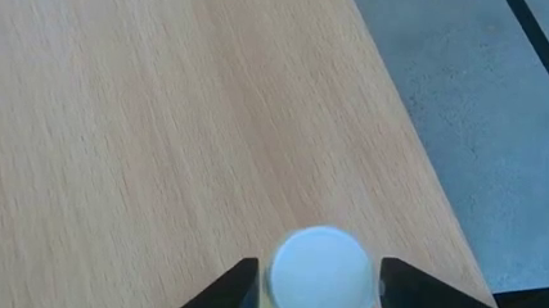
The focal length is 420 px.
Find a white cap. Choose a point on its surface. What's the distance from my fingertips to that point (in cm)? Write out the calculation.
Where the fingertips would meet: at (315, 282), depth ≈ 10.9 cm
White cap: at (319, 273), depth ≈ 10.1 cm
Ahead = object depth - fingertip depth = 10.1 - 10.9 = -0.8 cm
Right of the fingertips ≈ 0.0 cm
Down from the fingertips ≈ -0.3 cm
Distance = √(ahead² + right² + down²) = √((-0.8)² + 0.0² + (-0.3)²) = 0.9 cm
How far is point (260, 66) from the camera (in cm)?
18.3
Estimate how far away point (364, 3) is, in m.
1.375
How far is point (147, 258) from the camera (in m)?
0.156
